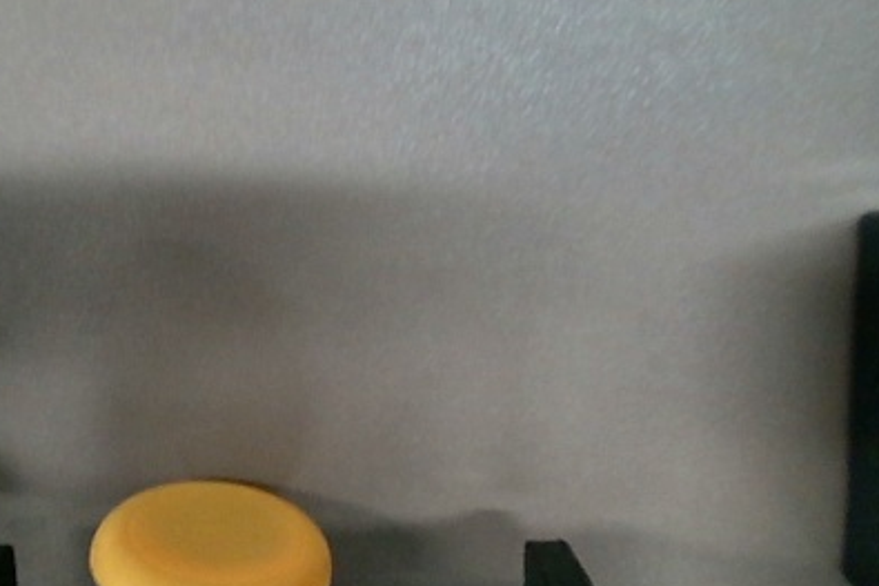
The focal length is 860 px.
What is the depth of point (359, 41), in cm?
14.2
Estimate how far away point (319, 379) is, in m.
0.15
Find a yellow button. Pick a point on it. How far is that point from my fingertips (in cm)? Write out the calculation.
Where the fingertips would meet: at (270, 560), depth: about 16.4 cm
Yellow button: at (216, 564), depth: about 13.4 cm
Forward = object depth - fingertip depth = 13.4 - 16.4 = -3.0 cm
Right of the fingertips: about -0.6 cm
Down from the fingertips: about -1.0 cm
Distance = sqrt(forward^2 + right^2 + down^2) = sqrt((-3.0)^2 + (-0.6)^2 + (-1.0)^2) = 3.2 cm
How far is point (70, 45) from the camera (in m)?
0.14
